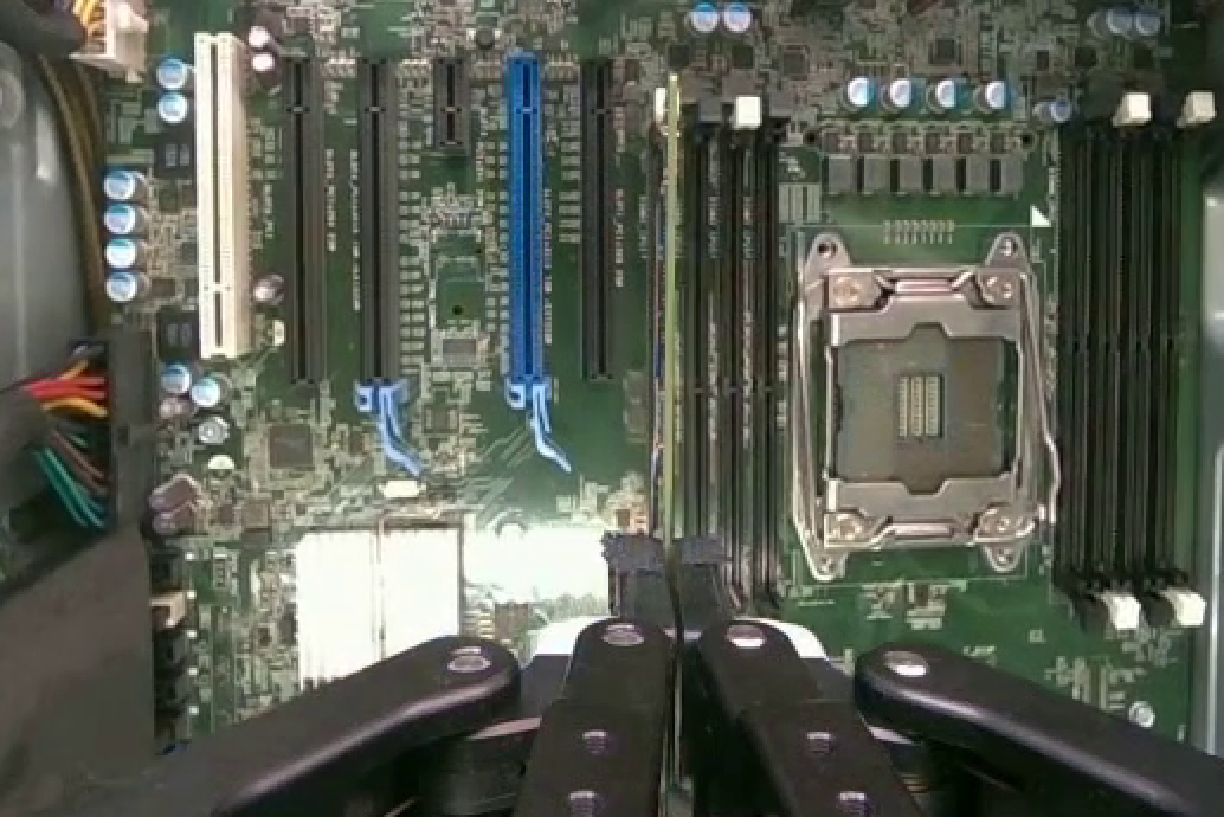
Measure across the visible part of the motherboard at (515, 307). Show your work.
True size ≈ 31.7 cm
Edge pixels: (116, 309), (1193, 304)
Apparent size = √((1193 - 116)² + (309 - 304)²) = 1077 px
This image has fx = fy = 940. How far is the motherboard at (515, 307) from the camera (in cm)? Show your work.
Distance from the camera = focal length · true size / apparent size = 940 · 31.7 / 1077 = 27.7 cm
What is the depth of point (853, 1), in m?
0.273
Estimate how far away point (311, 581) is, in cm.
25.6
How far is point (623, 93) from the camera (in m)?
0.268
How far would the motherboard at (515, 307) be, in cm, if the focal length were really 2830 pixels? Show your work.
Distance from the camera = focal length · true size / apparent size = 2830 · 31.7 / 1077 = 83.3 cm
